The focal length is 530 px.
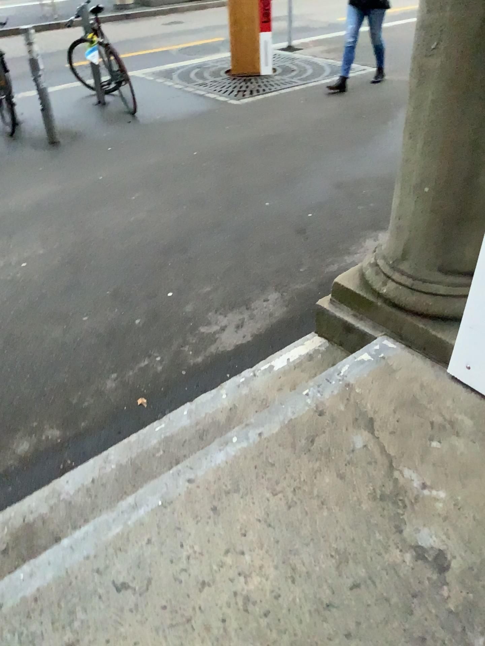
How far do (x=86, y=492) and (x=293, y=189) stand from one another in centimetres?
270

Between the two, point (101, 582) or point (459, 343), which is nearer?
point (101, 582)

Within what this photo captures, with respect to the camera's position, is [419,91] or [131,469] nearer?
[419,91]

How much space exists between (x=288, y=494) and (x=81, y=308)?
1610 millimetres

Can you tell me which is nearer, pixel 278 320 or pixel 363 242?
pixel 278 320

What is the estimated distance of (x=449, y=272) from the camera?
179 cm

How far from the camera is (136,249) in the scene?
3166 millimetres

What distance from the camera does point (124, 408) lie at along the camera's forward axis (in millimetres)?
2062

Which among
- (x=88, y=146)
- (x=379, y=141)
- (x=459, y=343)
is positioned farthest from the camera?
(x=88, y=146)

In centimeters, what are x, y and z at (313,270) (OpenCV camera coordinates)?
(39, -25, 288)

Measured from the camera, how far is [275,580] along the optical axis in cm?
128

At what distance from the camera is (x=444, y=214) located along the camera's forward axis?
1708mm

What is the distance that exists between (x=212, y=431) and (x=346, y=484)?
0.57 m

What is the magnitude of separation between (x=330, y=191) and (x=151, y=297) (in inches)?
65.7

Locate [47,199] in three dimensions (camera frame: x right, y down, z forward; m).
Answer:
(-1.41, -0.85, 3.90)

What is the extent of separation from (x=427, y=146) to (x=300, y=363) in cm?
94

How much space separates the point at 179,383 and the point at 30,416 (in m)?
0.59

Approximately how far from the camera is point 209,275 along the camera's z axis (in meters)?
2.89

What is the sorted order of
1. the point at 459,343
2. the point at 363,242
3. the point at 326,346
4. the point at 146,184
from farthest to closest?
the point at 146,184 → the point at 363,242 → the point at 326,346 → the point at 459,343

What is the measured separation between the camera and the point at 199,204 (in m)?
3.68

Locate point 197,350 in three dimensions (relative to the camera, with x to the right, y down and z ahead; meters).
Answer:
(-0.20, 0.15, 2.35)

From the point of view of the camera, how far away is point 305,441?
163cm

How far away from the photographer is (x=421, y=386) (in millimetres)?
1781
